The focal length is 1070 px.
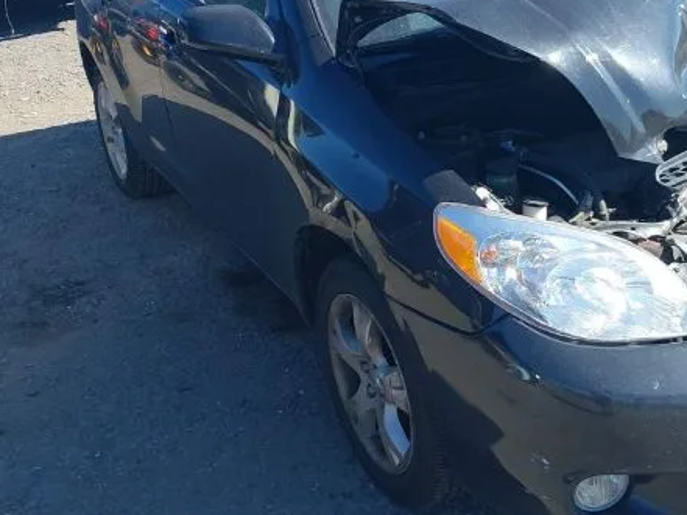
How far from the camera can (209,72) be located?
3985mm

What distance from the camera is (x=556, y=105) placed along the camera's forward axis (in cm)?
320

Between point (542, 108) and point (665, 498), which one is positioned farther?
point (542, 108)

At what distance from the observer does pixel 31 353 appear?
459 cm

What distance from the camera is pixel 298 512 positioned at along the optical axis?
11.1 feet

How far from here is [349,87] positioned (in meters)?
3.18

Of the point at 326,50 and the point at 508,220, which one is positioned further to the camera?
the point at 326,50

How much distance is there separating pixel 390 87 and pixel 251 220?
36.1 inches

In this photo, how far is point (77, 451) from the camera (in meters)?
3.87

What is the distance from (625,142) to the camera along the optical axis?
2803 millimetres

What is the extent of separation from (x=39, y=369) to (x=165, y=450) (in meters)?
0.91

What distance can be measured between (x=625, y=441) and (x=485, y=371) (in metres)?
0.37

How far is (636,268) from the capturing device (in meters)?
2.54

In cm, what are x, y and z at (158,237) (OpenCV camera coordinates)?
(-93, -11, 556)

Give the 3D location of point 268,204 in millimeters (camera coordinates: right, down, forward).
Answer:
(-252, -182, 3696)

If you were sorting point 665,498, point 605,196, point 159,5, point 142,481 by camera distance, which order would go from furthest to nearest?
1. point 159,5
2. point 142,481
3. point 605,196
4. point 665,498

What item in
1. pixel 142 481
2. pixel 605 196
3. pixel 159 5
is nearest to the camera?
pixel 605 196

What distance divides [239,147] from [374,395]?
110 centimetres

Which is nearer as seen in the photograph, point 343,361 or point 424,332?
point 424,332

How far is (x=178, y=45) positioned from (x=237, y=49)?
962mm

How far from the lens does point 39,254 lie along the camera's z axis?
5564 mm

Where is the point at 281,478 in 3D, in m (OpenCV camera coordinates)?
(-0.20, 0.71, 3.55)

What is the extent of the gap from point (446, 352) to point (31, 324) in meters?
2.69
